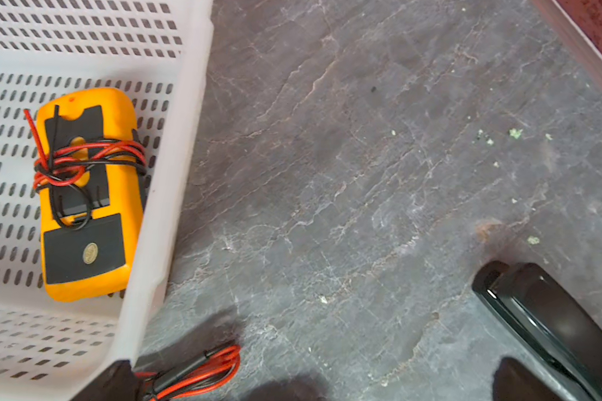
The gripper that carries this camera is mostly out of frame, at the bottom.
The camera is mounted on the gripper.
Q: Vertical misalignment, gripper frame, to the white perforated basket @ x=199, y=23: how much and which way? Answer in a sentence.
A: Looking through the wrist camera, the vertical separation between the gripper's forward line and the white perforated basket @ x=199, y=23 is 6.6 cm up.
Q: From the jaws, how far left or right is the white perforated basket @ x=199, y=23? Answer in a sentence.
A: Lining my fingers up with the white perforated basket @ x=199, y=23 takes a sideways move of 6.6 cm left.
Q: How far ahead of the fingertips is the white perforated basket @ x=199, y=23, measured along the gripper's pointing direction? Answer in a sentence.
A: The axial distance from the jaws to the white perforated basket @ x=199, y=23 is 16.4 cm.
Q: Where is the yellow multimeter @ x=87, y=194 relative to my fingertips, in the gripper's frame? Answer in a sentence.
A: In the end effector's own frame, reaching the yellow multimeter @ x=87, y=194 takes a move of 15.2 cm left, 3.5 cm down and 15.4 cm forward.
